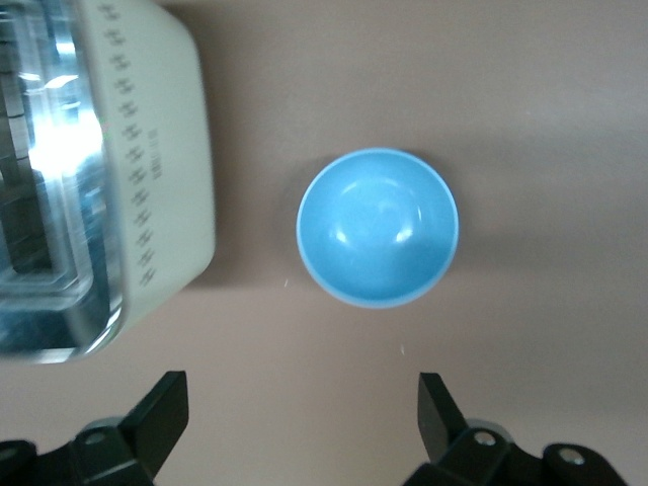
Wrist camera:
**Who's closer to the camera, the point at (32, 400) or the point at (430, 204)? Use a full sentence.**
In this photo, of the point at (32, 400) and the point at (430, 204), the one closer to the camera is the point at (430, 204).

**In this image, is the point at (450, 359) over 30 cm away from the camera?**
Yes

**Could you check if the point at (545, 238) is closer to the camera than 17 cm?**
No

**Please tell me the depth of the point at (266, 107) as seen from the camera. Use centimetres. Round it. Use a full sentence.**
The point at (266, 107) lies at roughly 37 cm from the camera.

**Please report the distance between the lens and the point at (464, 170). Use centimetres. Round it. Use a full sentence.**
The depth of the point at (464, 170) is 37 cm.

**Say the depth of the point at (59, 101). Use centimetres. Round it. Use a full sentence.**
The photo places the point at (59, 101) at a depth of 21 cm.

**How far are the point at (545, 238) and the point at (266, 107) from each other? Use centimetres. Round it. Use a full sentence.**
The distance of the point at (545, 238) from the point at (266, 107) is about 29 cm.

